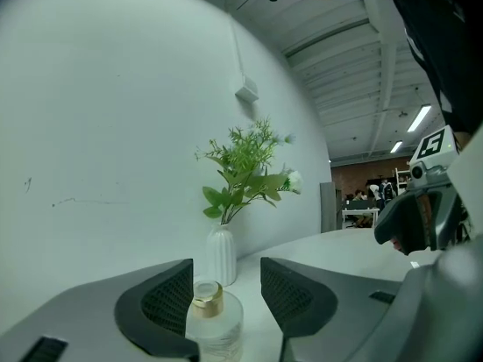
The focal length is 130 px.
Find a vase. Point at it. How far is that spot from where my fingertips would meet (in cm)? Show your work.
Where the fingertips would meet: at (237, 257), depth ≈ 11.0 cm
Vase: at (221, 247), depth ≈ 24.4 cm
Ahead = object depth − fingertip depth = 24.4 − 11.0 = 13.4 cm
Right of the fingertips ≈ -2.2 cm
Down from the fingertips ≈ 4.5 cm
Distance = √(ahead² + right² + down²) = √(13.4² + (-2.2)² + 4.5²) = 14.3 cm
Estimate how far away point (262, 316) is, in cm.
16.0
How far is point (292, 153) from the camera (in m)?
0.704
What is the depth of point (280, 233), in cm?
55.8
